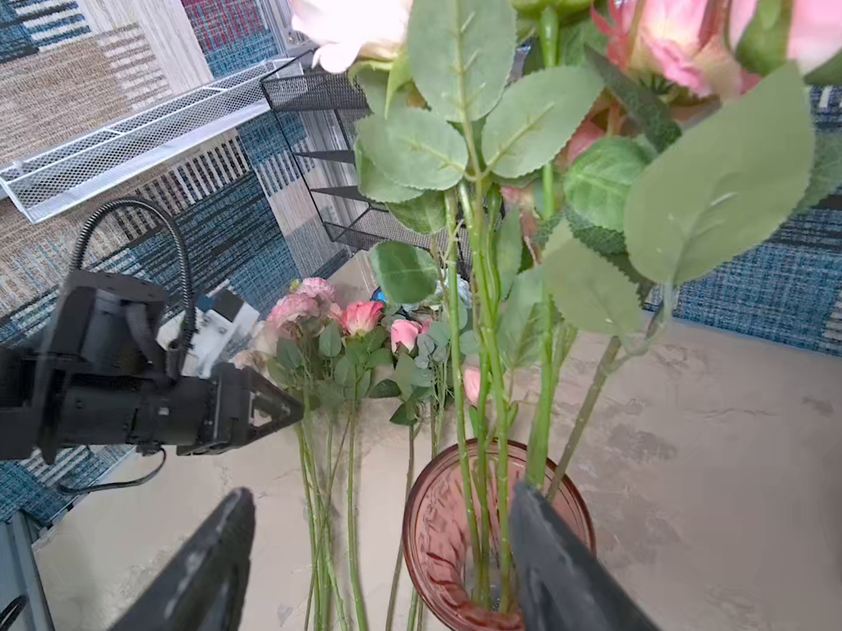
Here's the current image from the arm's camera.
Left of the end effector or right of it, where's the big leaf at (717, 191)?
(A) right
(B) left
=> (A)
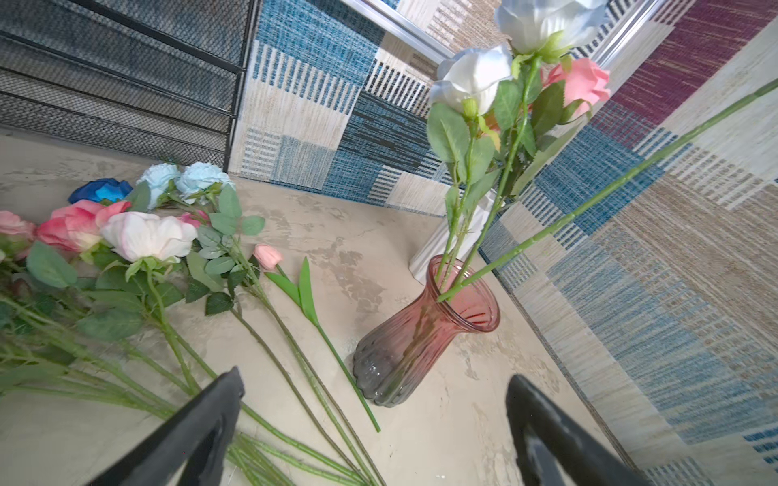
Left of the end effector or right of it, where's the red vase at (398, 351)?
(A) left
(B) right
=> (B)
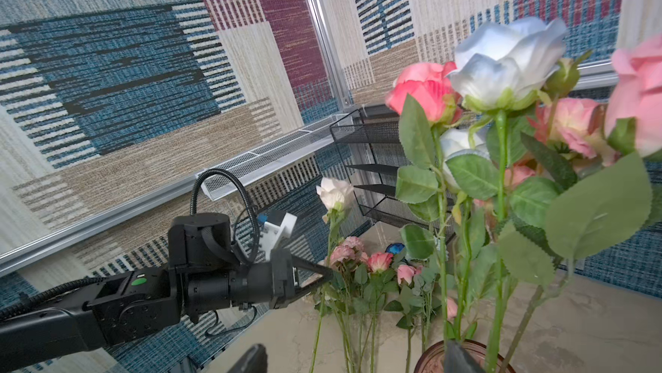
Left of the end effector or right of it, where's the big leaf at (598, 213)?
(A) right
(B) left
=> (A)
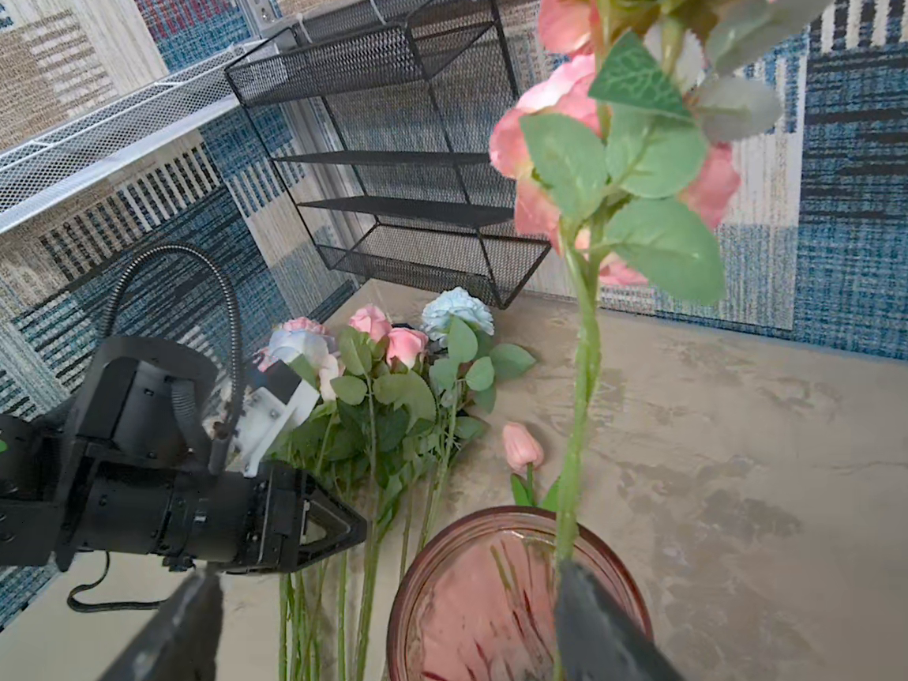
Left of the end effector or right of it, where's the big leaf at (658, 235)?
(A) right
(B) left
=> (A)
